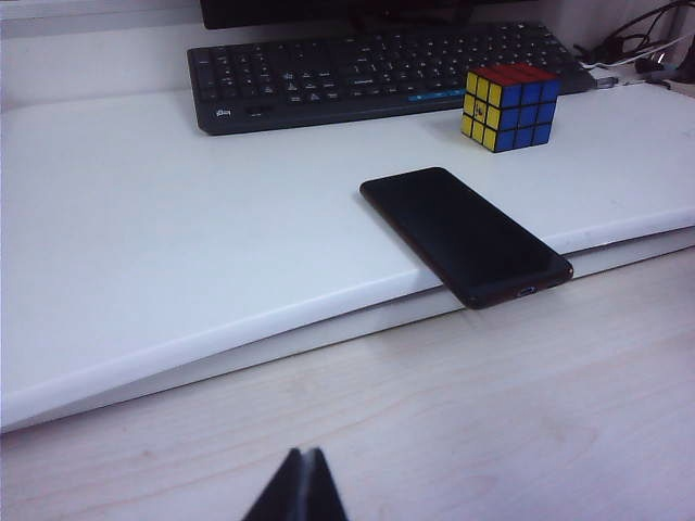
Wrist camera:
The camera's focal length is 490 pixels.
is there a black phone here
Answer: Yes.
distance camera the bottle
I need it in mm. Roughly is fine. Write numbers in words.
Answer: Not in this picture.
Depth ordering question: the spot at <657, 91> in front of the spot at <154, 240> relative to the camera?
Answer: No.
how far away is the spot at <366, 254> from the camera in this shot
I need it in mm. Roughly is fine. Write numbers in words.
Answer: Three hundred seventeen millimetres.
